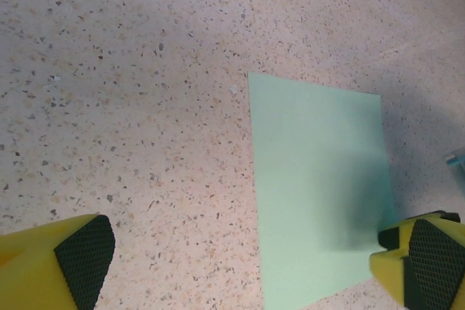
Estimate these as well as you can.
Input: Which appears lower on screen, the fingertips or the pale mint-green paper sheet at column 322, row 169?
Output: In the picture, the fingertips appear lower than the pale mint-green paper sheet at column 322, row 169.
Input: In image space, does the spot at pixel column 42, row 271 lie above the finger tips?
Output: No.
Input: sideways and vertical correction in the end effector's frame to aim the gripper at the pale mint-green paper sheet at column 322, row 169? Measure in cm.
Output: The sideways and vertical offset from the gripper's axis to the pale mint-green paper sheet at column 322, row 169 is 5.7 cm right and 10.3 cm down.
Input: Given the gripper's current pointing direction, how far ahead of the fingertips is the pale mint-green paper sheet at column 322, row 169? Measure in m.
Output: Along where the gripper points, the separation between its tips and the pale mint-green paper sheet at column 322, row 169 is 0.172 m.
